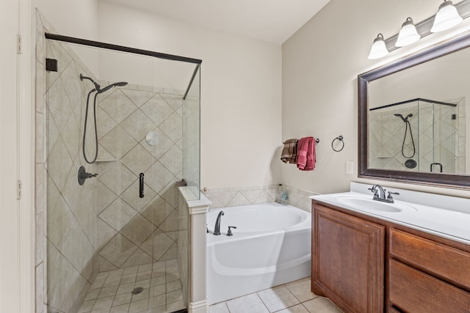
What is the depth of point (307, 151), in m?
2.25
